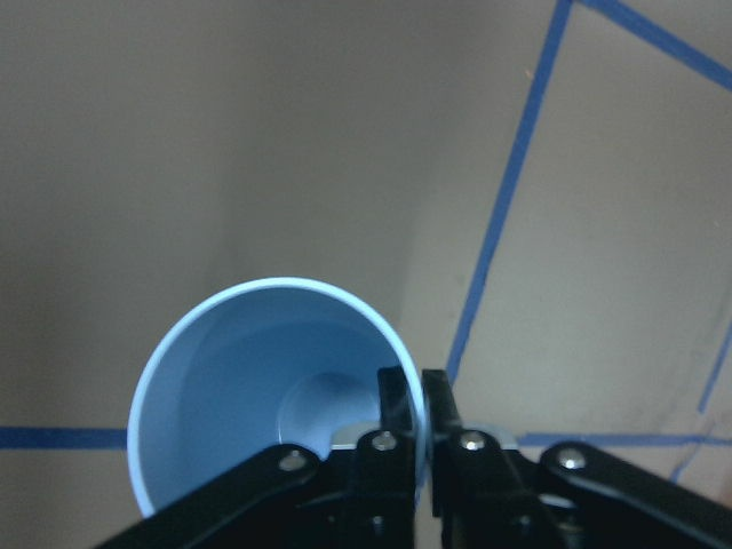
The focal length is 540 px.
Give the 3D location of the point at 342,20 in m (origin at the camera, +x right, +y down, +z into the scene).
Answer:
(-0.013, -0.102, 0.215)

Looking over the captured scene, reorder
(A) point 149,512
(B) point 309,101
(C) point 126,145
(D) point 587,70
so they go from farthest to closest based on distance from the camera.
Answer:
(D) point 587,70, (B) point 309,101, (C) point 126,145, (A) point 149,512

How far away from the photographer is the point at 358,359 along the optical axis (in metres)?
0.211

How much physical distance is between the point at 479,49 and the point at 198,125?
13.1 cm

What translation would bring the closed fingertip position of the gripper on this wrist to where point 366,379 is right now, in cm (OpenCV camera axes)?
(-1.5, 0.6, 6.8)

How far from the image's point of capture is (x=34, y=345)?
203 millimetres

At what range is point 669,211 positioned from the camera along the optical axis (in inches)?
13.04

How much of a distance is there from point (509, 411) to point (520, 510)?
0.249 metres

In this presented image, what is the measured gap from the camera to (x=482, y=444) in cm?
11.3

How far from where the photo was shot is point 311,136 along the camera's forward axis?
22.4 centimetres

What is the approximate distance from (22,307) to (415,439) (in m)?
0.158

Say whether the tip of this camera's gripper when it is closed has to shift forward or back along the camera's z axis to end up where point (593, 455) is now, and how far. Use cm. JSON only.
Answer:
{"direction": "back", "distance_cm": 5.2}

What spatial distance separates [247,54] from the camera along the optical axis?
20.4cm

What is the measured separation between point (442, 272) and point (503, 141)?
0.072 m

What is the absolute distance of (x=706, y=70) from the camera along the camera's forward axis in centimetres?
30.9

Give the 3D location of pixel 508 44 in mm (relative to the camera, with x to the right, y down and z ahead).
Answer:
(62, -107, 251)

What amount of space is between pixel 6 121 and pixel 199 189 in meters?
0.066

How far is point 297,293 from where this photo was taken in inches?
6.50

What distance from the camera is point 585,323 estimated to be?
0.328m

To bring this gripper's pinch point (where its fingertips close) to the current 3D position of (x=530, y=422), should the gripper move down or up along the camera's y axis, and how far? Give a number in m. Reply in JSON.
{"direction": "down", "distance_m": 0.055}

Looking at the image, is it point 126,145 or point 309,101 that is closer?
point 126,145

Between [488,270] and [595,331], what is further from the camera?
[595,331]

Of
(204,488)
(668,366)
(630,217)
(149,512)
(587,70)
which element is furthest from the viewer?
(668,366)

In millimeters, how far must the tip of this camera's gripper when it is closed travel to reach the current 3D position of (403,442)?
46

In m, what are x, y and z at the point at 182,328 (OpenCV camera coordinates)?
(-0.057, 0.017, 0.158)

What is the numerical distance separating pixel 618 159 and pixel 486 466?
248 mm
